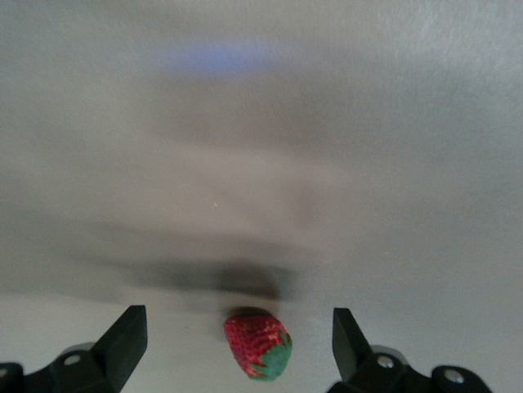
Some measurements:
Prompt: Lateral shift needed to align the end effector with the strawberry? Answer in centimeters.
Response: right: 0.9 cm

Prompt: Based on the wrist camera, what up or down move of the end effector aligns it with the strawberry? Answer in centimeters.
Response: down: 1.1 cm

